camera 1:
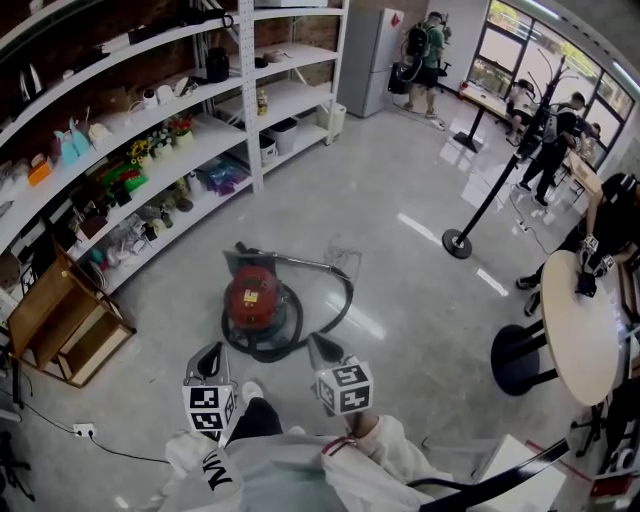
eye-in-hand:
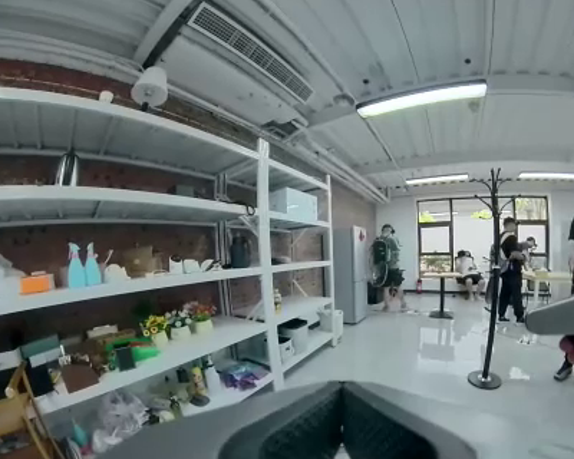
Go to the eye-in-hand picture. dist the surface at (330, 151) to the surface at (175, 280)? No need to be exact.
8 ft

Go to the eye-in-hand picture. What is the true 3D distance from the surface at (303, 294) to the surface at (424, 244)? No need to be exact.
13 ft

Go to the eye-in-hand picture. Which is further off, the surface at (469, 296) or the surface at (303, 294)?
The surface at (469, 296)

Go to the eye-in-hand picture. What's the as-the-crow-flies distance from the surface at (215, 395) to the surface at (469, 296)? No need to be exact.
16 ft

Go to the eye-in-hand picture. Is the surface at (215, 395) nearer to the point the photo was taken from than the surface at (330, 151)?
Yep

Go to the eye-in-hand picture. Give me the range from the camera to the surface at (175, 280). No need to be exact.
4 ft

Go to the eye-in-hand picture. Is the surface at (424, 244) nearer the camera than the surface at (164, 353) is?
Nope

